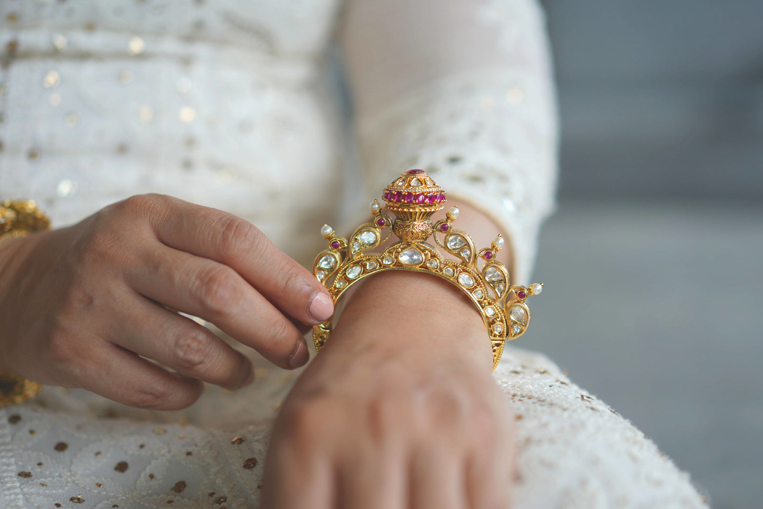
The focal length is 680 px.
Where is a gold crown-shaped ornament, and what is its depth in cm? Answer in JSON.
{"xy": [425, 259], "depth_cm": 26.6}
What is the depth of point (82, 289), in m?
0.25
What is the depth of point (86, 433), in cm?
29.1
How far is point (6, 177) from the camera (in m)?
0.37
